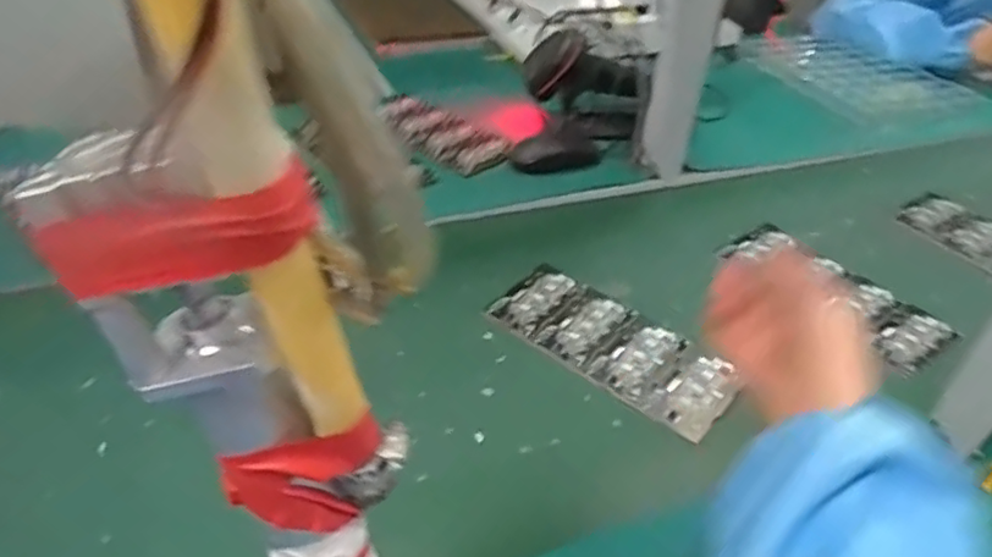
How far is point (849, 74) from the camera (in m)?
1.131
